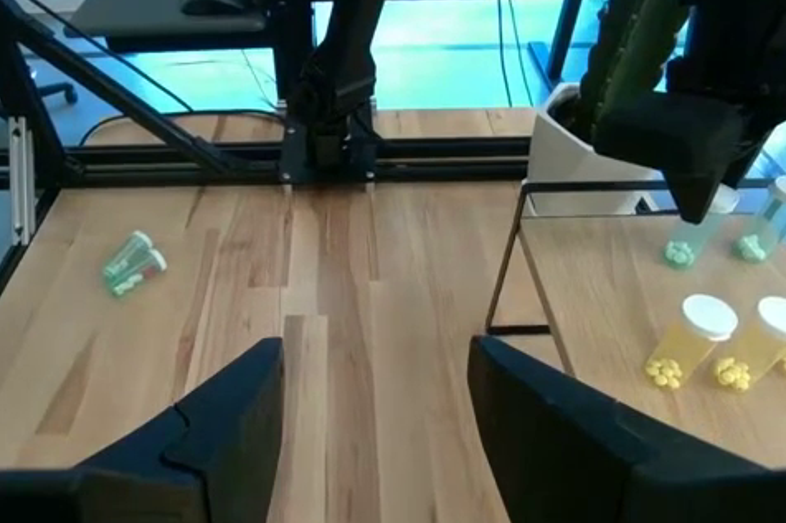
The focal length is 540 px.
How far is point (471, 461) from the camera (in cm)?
44.2
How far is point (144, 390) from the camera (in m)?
0.494
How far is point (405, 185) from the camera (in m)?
0.697
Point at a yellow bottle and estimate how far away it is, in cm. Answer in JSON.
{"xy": [707, 324], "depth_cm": 27.9}
